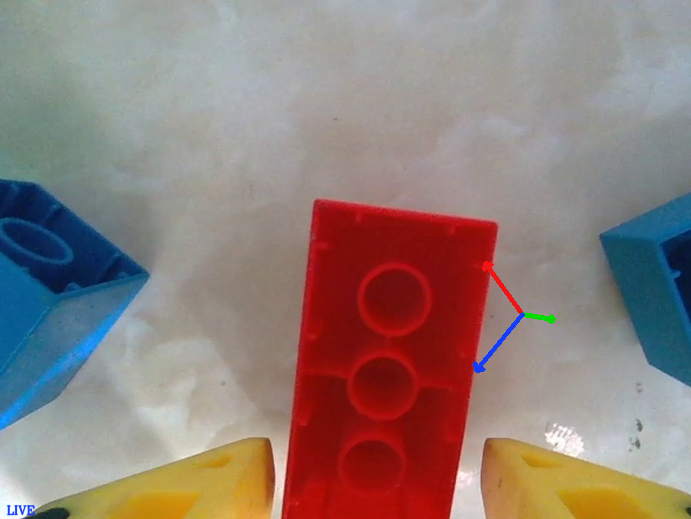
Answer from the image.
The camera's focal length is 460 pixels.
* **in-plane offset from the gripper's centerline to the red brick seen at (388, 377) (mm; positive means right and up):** 1, 25
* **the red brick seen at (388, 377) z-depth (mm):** 78
